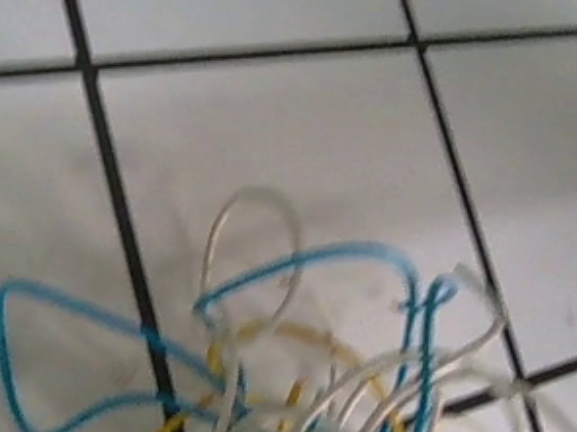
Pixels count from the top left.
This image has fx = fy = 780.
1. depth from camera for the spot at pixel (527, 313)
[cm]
22.3 centimetres
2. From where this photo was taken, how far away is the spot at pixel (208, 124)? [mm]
189 millimetres
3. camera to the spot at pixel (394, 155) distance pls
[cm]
21.5 centimetres
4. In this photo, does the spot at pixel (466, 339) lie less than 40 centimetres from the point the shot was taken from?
yep
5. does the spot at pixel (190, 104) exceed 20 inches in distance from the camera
nope
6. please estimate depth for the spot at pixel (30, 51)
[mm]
171 millimetres
